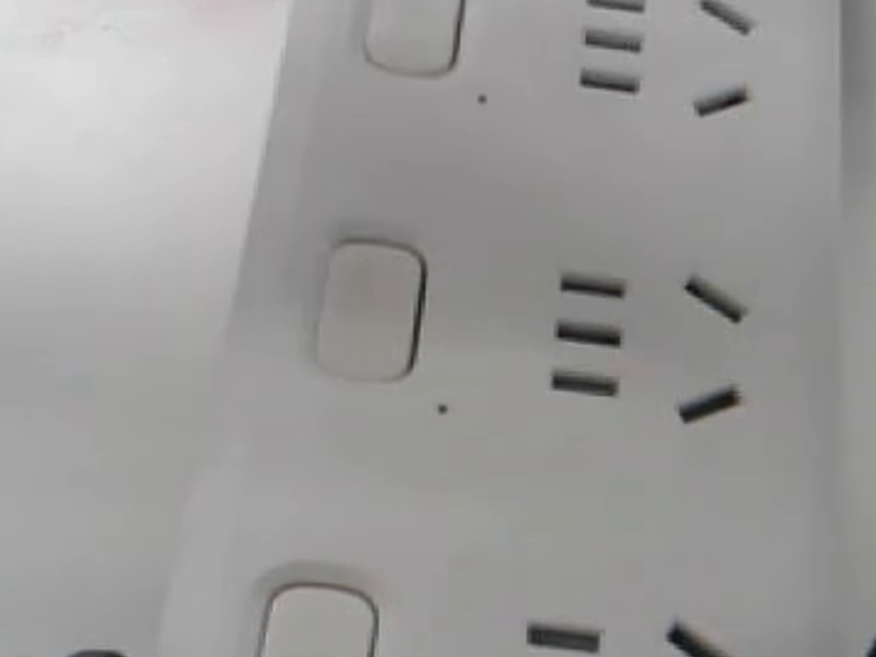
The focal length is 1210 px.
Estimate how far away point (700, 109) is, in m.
0.14
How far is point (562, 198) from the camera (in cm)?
13.3
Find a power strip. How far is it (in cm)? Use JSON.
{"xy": [515, 488], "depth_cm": 12.0}
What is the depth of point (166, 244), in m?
0.17
